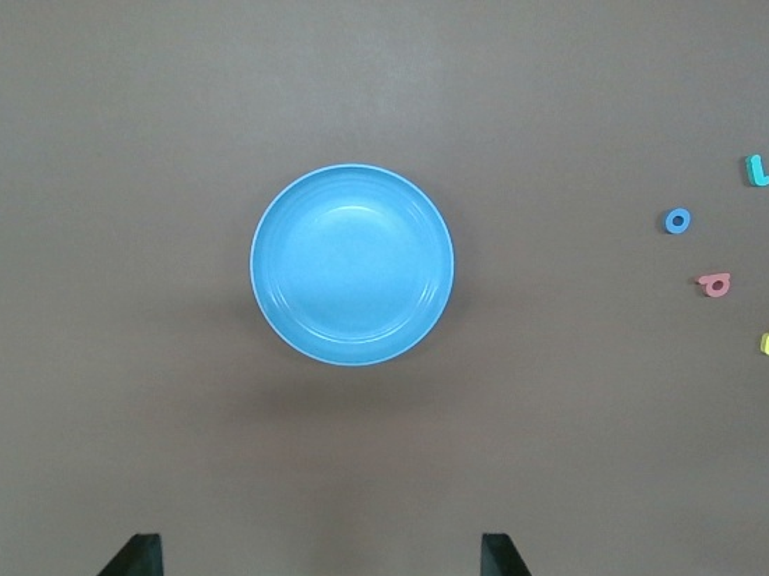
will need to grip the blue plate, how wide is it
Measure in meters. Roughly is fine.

0.20 m

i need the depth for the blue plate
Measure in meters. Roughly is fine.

0.54 m

